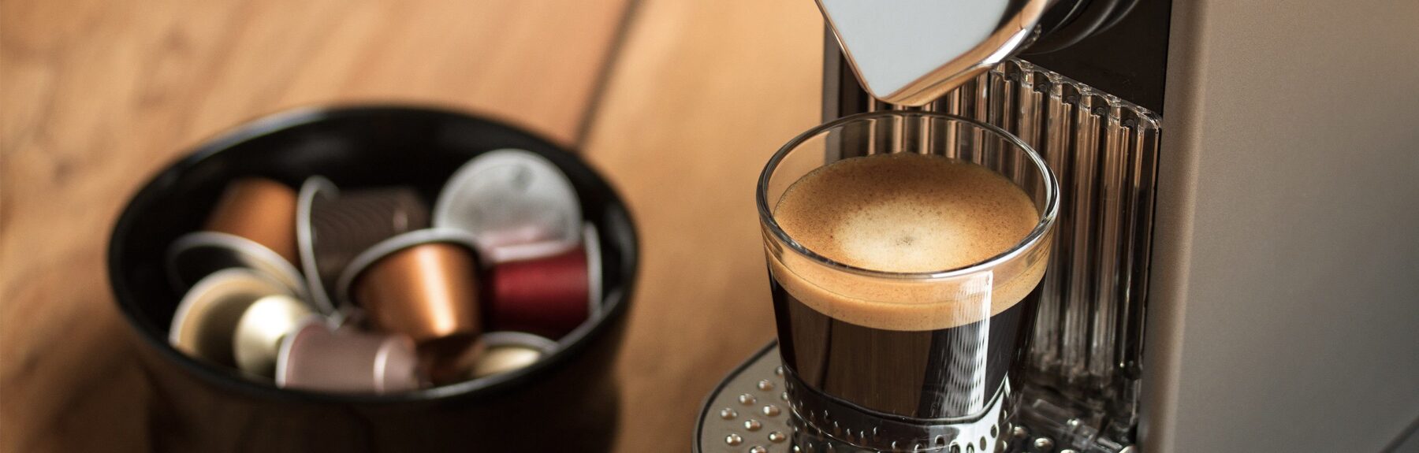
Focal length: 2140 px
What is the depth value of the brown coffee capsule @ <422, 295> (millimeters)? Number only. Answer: 511
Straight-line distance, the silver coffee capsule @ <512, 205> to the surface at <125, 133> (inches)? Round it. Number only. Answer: 4
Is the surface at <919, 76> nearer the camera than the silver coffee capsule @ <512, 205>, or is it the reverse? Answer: surface at <919, 76>
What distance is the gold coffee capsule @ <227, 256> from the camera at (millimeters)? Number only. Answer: 529
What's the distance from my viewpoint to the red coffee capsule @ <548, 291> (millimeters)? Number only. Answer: 522
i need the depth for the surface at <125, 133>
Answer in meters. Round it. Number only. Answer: 0.57
